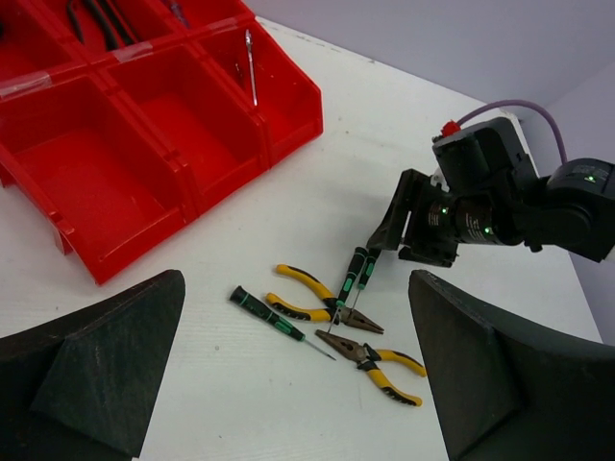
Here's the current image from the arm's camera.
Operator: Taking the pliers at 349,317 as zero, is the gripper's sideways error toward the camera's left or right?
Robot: Left.
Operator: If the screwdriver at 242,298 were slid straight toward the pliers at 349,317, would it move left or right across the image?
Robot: Right.
